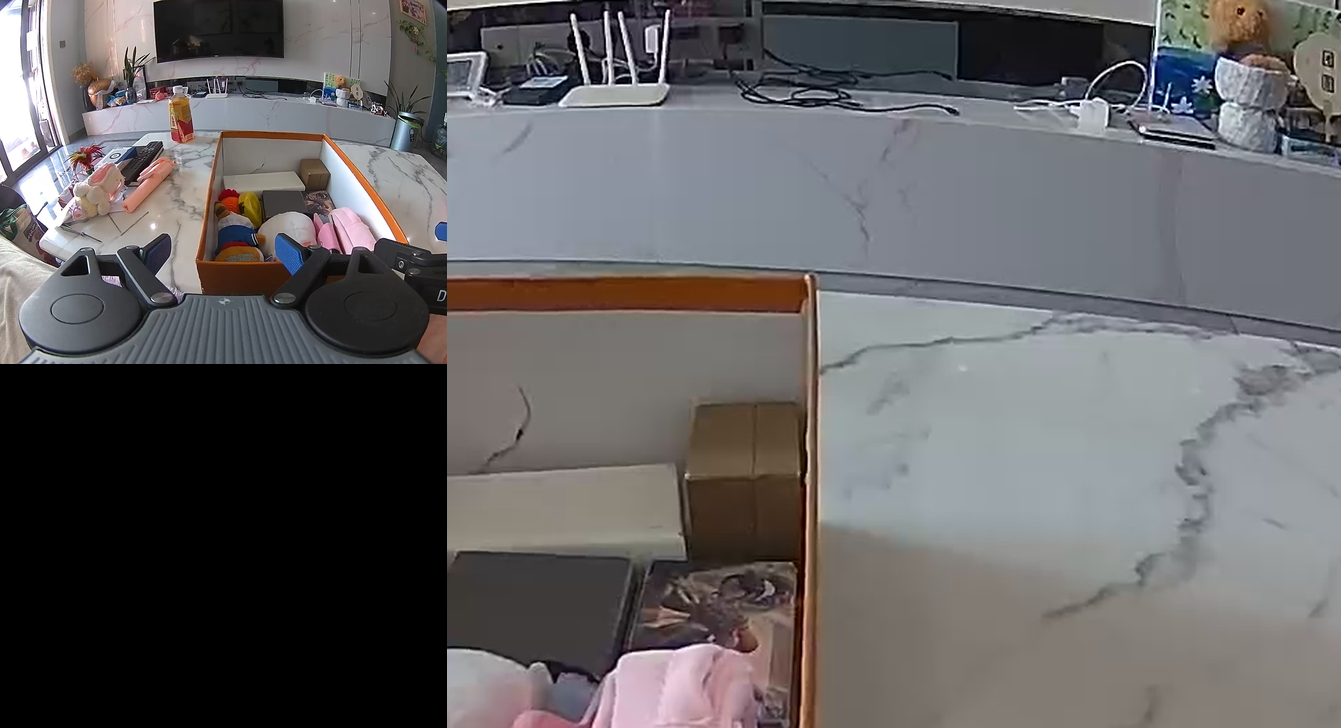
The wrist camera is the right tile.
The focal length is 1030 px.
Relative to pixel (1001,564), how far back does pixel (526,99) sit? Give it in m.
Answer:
1.4
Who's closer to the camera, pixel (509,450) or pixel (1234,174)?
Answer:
pixel (509,450)
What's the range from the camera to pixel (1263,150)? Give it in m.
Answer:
1.9
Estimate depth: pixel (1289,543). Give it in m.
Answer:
0.5
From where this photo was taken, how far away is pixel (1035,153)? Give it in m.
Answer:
1.8
